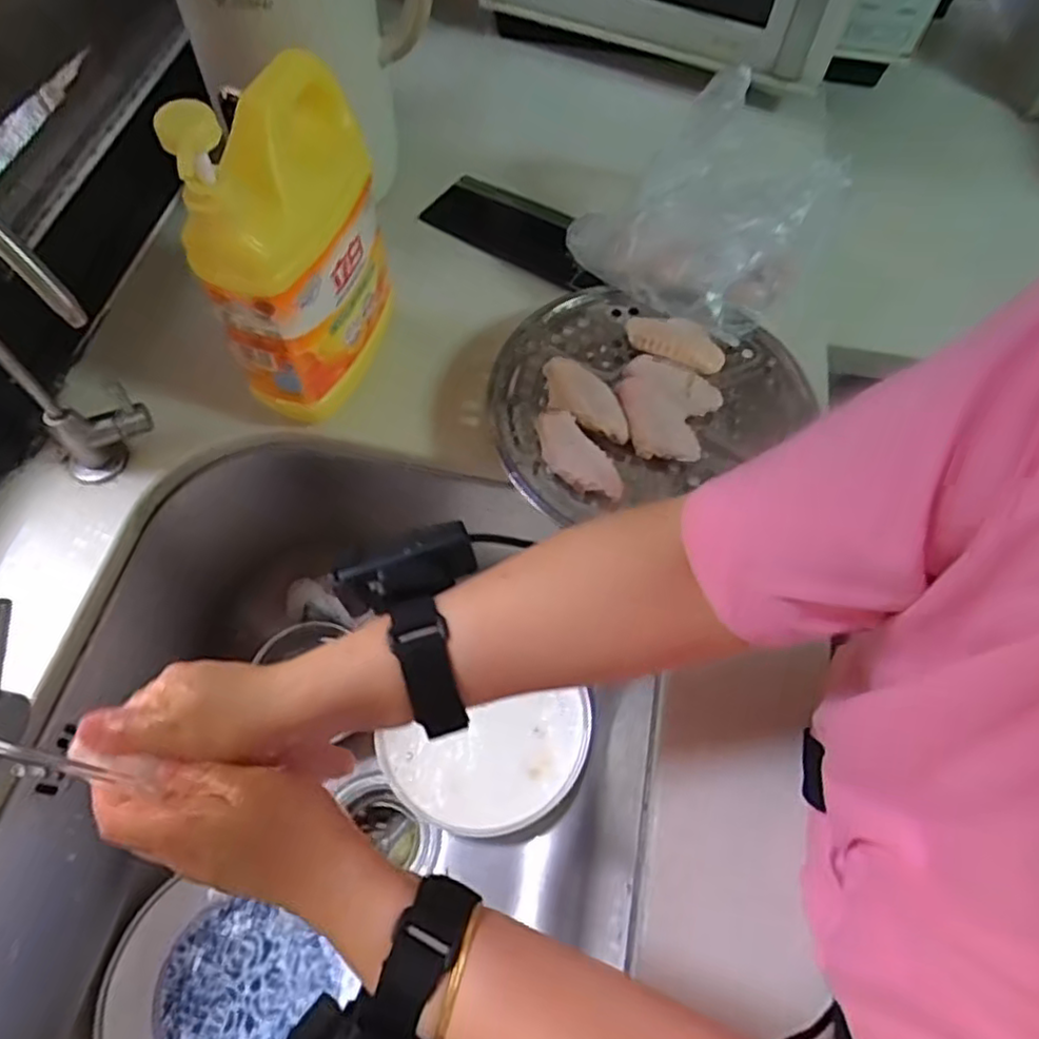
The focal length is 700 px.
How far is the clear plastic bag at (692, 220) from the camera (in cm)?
60.5
